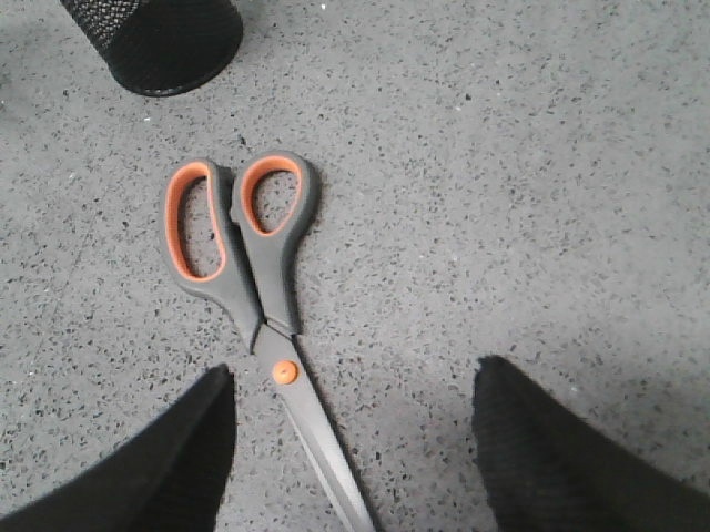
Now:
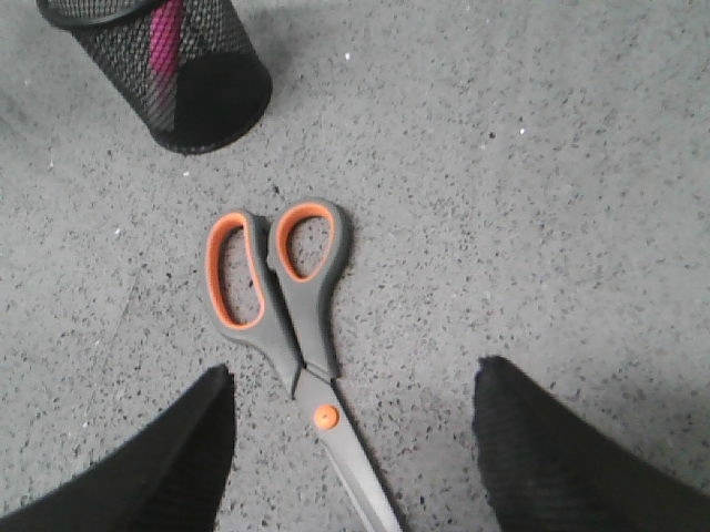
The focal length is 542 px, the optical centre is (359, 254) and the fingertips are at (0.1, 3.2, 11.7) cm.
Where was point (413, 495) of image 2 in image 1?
[369, 451]
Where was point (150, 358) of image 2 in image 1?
[103, 308]
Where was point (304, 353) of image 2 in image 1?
[265, 309]
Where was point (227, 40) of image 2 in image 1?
out of view
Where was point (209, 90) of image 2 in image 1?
[175, 31]
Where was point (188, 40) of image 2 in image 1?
out of view
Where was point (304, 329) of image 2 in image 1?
[266, 285]
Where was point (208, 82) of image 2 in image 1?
[174, 22]
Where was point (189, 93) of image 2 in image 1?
[154, 34]
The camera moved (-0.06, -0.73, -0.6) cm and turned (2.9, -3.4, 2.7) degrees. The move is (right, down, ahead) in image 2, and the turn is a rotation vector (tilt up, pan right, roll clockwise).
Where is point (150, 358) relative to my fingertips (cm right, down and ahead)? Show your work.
Match in image 1: (103, 308)
Lens distortion: small
Corrected for the turn = (103, 308) rotated by (-2.9, 3.4, -2.7) degrees = (143, 345)
Parallax in y = 345 - 358 = -13 px
Pixels from centre = 345 - 254 = 91 px
Depth = (focal length * move down - pixels from centre * move ahead) / parallax = (542 * (-0.73) - 91 * (-0.6)) / (-13) = (-395.66 - (-54.6)) / (-13) = -341.06 / (-13) = 26.2 cm
Right of the camera = (x - centre x) * depth / focal length = (150 - 359) * 26.2 / 542 = -10.1 cm
Down from the camera = (y - centre y) * depth / focal length = (358 - 254) * 26.2 / 542 = 5.0 cm
Offset = (right, down, depth) - fingertips = (-10.1, 5.0, 26.2) - (0.1, 3.2, 11.7) = (-10.2, 1.8, 14.5) cm
Between the fingers? no
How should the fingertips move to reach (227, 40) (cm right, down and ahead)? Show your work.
Match in image 1: out of view, so can't triangulate
Estimated depth ≈ 30.2 cm
Right of the camera ≈ -7.2 cm
Down from the camera ≈ -11.8 cm
Offset = (right, down, depth) - fingertips = (-7.2, -11.8, 30.2) - (0.1, 3.2, 11.7) = (-7.3, -15.0, 18.5) cm
Between the fingers? no
